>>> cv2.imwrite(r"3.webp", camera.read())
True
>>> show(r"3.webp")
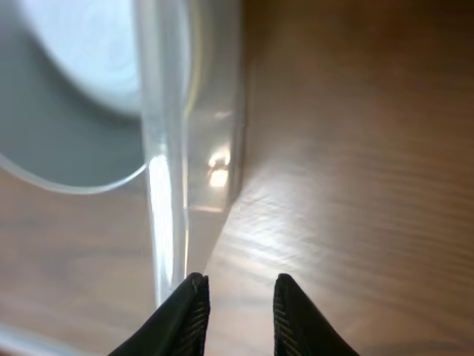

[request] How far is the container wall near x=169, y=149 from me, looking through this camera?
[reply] Close to 7.3 inches.
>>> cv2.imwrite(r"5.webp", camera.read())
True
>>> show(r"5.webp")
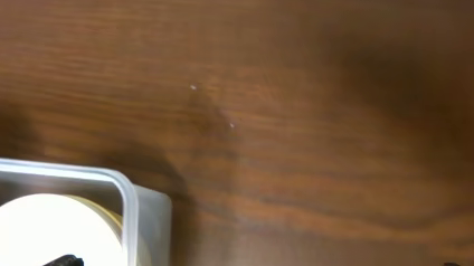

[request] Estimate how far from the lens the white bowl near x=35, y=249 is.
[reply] Its depth is about 9.1 inches.
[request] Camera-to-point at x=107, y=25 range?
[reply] It's 12.9 inches away.
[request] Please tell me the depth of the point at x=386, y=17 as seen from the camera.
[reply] I'd estimate 11.3 inches.
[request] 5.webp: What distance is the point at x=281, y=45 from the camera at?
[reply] 11.8 inches, roughly.
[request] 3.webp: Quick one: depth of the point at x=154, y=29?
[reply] That's 6.3 inches.
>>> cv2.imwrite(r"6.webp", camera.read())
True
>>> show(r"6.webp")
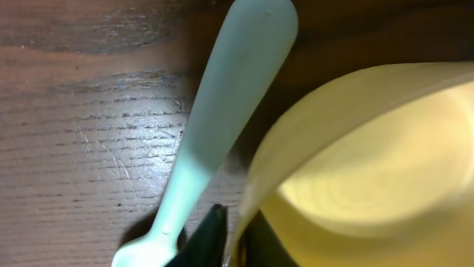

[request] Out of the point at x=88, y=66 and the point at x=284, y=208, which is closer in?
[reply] The point at x=88, y=66 is in front.
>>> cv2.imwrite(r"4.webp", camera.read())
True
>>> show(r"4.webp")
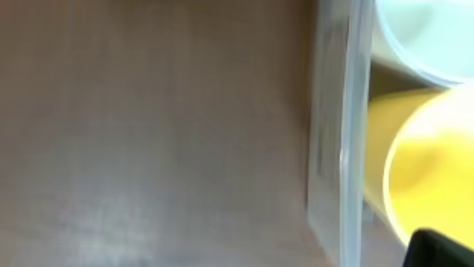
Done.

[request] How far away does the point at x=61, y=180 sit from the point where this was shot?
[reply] Roughly 10.9 inches from the viewpoint.
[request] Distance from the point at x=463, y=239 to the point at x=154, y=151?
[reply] Close to 6.1 inches.
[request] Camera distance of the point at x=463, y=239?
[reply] Around 9.3 inches.
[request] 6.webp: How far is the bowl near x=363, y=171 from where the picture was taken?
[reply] About 4.1 inches from the camera.
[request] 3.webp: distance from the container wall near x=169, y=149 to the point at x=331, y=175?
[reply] Roughly 3.5 inches in a straight line.
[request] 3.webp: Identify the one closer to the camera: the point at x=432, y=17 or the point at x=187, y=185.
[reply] It looks like the point at x=432, y=17 is nearer.
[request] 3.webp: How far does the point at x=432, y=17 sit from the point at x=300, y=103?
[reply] The distance is about 2.4 inches.
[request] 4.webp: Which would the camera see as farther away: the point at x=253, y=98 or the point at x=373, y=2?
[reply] The point at x=253, y=98 is the farther one.
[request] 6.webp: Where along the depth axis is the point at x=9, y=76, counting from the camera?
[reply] Looks like 3.5 inches.
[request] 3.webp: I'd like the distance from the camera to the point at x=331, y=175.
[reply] 6.5 inches from the camera.
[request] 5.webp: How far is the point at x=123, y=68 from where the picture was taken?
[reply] Maybe 12.5 inches.
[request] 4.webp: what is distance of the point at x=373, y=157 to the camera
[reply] Its depth is about 8.6 inches.
